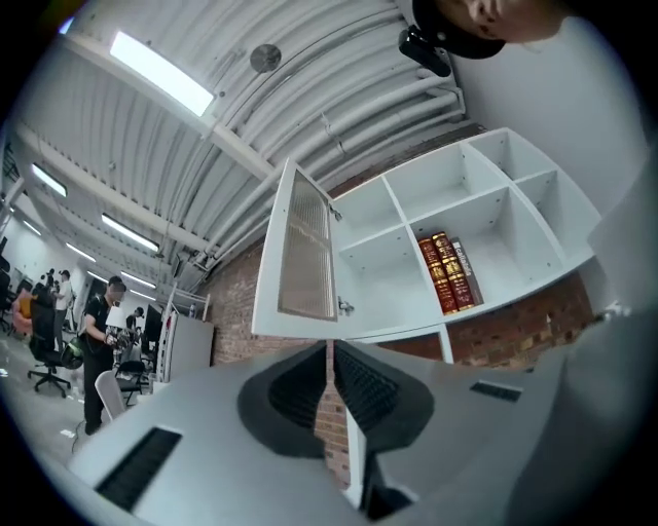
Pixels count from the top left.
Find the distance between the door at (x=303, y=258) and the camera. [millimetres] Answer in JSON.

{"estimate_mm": 419}

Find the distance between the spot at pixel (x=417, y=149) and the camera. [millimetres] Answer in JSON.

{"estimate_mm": 961}

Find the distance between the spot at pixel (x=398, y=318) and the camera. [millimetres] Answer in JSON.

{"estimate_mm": 579}

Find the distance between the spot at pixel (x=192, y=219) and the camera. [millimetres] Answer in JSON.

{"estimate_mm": 1924}

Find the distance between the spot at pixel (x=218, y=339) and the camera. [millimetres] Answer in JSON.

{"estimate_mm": 1625}

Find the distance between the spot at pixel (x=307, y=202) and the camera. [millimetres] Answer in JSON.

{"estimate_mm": 542}

